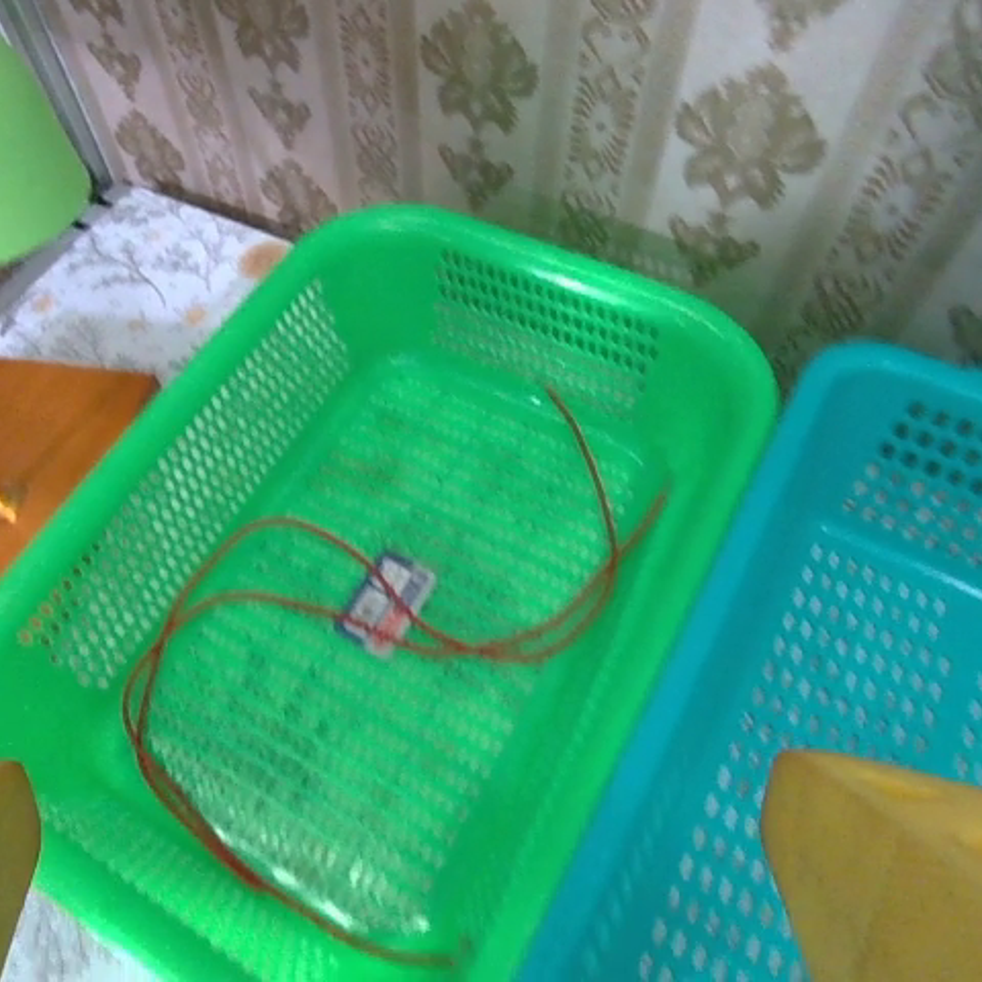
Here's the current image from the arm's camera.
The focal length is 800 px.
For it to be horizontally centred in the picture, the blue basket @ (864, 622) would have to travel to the left.
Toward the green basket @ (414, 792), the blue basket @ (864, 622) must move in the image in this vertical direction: down.
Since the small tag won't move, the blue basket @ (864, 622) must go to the left in the image to meet it.
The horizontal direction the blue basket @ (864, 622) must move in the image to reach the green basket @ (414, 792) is left.
